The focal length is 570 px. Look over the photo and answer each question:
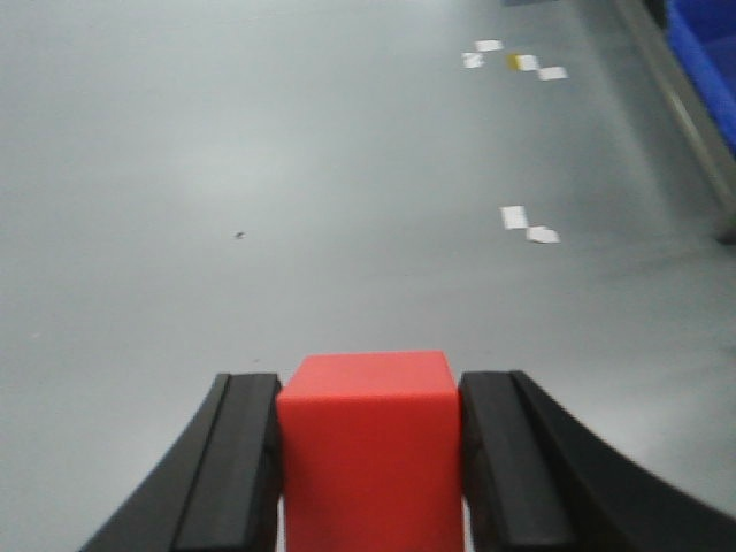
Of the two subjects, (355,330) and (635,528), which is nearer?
(635,528)

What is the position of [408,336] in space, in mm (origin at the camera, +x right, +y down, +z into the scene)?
(80, 153, 1097)

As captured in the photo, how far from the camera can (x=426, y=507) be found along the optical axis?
100 millimetres

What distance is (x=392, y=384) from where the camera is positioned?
103 millimetres

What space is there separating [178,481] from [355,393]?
31mm

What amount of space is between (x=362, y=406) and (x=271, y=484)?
1.9cm

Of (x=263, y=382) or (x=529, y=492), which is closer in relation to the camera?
(x=529, y=492)

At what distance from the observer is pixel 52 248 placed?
1308mm

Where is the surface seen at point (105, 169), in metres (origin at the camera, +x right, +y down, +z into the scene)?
(-0.653, -0.219, 1.432)

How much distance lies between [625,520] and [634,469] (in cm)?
1.6

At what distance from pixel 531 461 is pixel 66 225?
1454mm

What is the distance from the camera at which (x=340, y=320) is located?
112.1 centimetres

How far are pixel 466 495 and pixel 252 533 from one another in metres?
0.042

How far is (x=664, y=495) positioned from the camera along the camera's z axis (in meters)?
0.071

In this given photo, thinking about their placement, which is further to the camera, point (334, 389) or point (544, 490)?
point (334, 389)

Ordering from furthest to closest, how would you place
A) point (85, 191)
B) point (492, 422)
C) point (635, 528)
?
1. point (85, 191)
2. point (492, 422)
3. point (635, 528)

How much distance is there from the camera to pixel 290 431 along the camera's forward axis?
10.0 centimetres

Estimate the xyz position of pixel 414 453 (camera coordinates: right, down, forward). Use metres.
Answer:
(0.008, 0.034, 0.099)

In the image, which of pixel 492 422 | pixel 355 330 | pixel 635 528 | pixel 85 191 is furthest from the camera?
pixel 85 191

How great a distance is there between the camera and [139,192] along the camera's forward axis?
1382mm

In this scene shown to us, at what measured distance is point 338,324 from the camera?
1117mm

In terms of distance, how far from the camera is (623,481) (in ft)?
0.241
